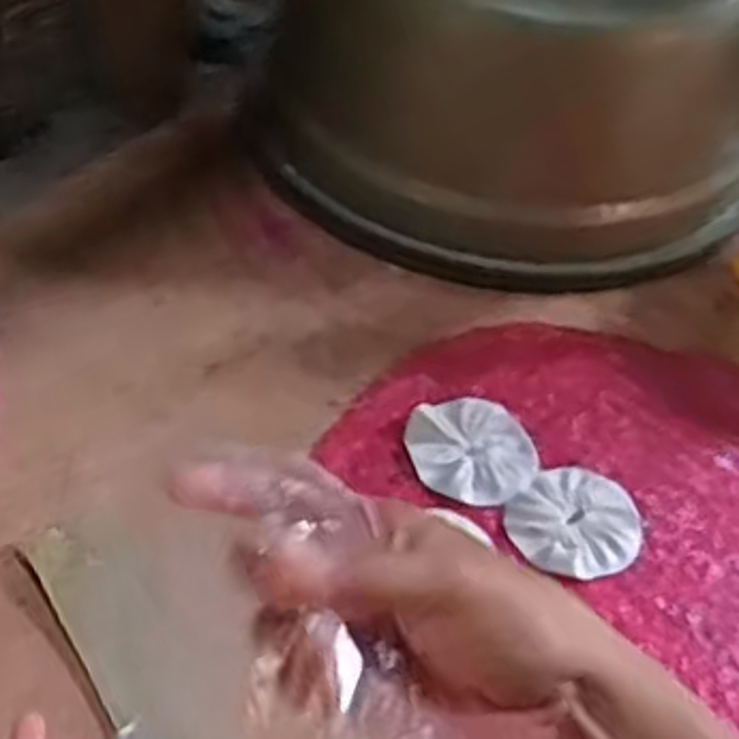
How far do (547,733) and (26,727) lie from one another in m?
0.27

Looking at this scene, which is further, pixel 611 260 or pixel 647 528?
pixel 611 260

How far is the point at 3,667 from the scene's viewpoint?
2.043 ft

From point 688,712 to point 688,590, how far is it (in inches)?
12.47

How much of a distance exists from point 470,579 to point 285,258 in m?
0.52

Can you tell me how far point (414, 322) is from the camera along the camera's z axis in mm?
852

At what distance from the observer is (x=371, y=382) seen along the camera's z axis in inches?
31.04

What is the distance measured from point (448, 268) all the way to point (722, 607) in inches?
11.68

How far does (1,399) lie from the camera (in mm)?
742

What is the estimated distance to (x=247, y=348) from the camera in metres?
0.81

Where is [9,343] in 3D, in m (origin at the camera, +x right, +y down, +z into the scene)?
(-0.232, -0.016, 0.774)

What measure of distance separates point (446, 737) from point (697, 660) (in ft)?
1.06

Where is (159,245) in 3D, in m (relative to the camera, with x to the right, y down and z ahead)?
(-0.149, -0.088, 0.860)

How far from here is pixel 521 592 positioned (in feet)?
1.27

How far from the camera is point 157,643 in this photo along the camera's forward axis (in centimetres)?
64.2

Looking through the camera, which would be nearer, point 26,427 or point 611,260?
point 26,427

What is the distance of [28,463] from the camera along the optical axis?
72.3cm

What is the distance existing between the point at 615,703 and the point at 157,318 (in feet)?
1.60

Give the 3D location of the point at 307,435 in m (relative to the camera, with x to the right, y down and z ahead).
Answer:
(-0.039, 0.041, 0.764)

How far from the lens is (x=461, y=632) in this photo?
0.38m

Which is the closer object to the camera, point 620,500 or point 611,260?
point 620,500
